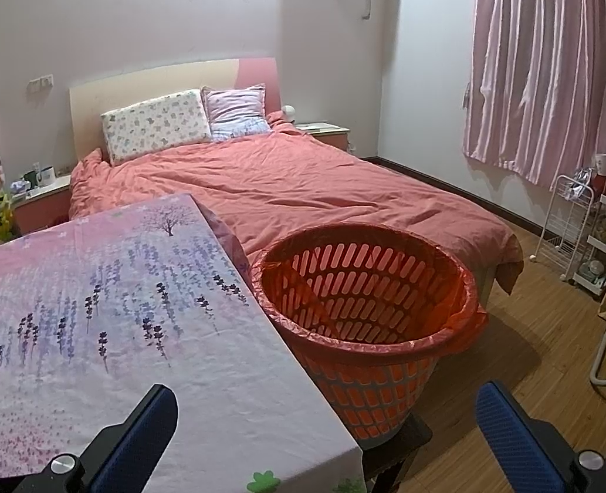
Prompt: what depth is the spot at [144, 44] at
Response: 2.02 m.

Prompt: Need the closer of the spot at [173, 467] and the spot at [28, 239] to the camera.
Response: The spot at [173, 467].

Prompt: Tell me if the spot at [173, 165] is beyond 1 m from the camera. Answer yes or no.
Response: Yes.

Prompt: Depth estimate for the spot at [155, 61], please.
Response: 2.11 m.

